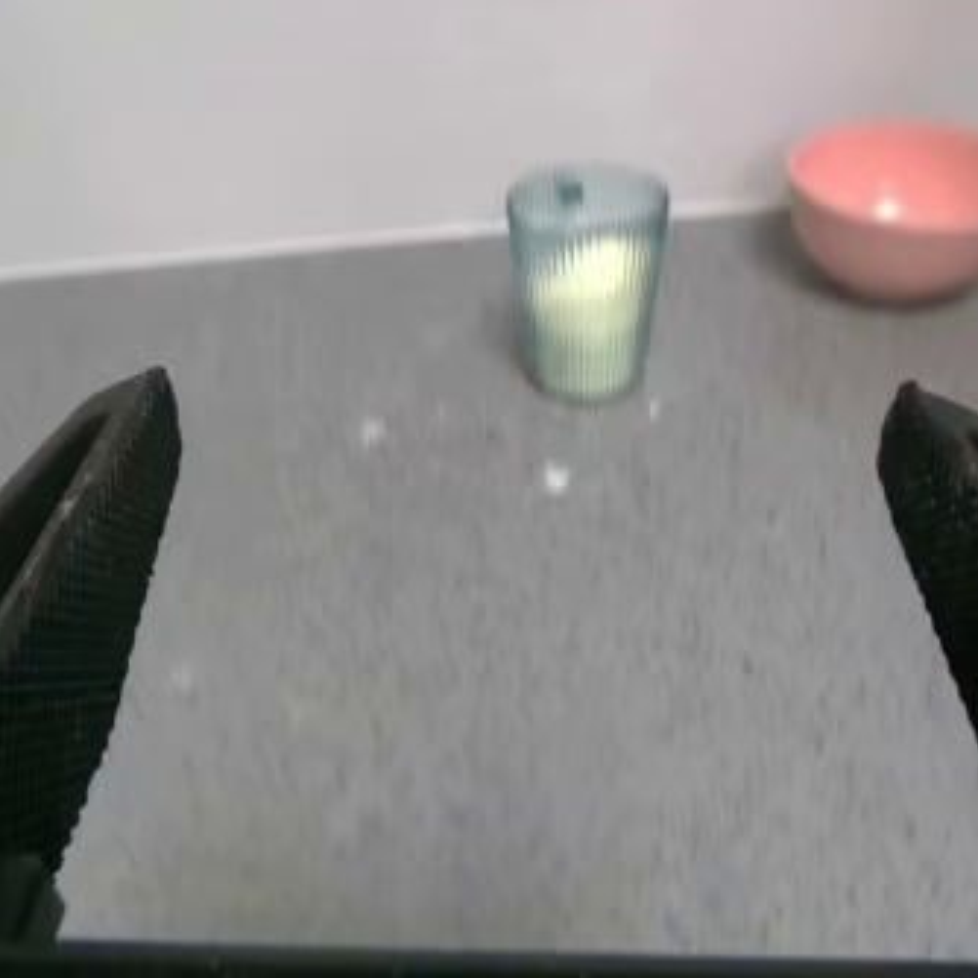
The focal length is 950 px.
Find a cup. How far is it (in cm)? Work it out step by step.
Location: (584, 279)
Opposite edges: (588, 165), (588, 402)
Apparent size = 402 - 165 = 237 px
True size ≈ 12.9 cm
Distance from the camera = focal length · true size / apparent size = 950 · 12.9 / 237 = 51.7 cm
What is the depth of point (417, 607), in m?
0.433
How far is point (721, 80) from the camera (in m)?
0.641
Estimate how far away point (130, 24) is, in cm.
61.2
